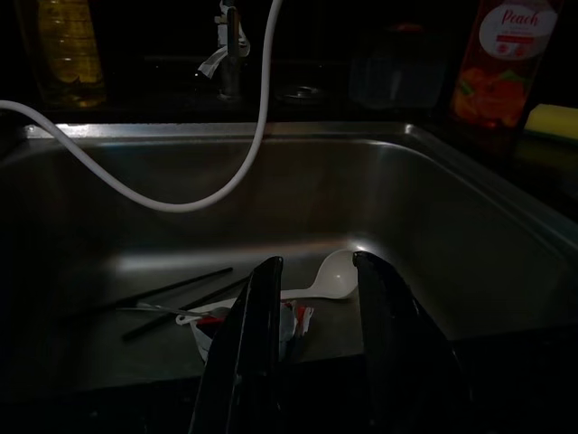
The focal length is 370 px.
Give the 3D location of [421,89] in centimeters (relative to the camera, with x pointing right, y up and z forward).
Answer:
(19.6, 17.8, 53.1)

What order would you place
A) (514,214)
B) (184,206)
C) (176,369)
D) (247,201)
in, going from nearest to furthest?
(514,214) → (176,369) → (184,206) → (247,201)

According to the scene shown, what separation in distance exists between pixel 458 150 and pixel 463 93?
0.082m

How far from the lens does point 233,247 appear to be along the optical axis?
55.0 cm

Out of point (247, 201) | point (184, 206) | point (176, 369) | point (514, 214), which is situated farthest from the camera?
point (247, 201)

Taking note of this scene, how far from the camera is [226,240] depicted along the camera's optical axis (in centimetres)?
54.7

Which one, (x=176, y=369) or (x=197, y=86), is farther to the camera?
(x=197, y=86)

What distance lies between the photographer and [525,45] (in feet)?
1.370

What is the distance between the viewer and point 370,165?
1.702 ft

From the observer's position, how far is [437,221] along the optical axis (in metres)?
0.452

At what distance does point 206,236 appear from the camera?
0.537m

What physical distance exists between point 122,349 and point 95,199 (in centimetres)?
18.7

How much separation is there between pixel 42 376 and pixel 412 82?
0.576 meters

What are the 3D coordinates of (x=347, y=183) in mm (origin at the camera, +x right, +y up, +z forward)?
(88, 40, 534)

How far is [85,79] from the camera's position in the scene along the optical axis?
459 millimetres

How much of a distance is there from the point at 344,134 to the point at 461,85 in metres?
0.160

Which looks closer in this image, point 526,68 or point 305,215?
point 526,68

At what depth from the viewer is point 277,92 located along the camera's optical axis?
52.6cm

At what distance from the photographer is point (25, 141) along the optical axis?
0.422 m

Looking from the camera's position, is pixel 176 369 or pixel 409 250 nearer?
pixel 176 369

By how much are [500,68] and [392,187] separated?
0.192 meters

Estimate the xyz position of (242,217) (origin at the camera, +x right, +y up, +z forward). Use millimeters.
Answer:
(-65, -9, 534)

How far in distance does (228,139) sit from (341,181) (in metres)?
0.173
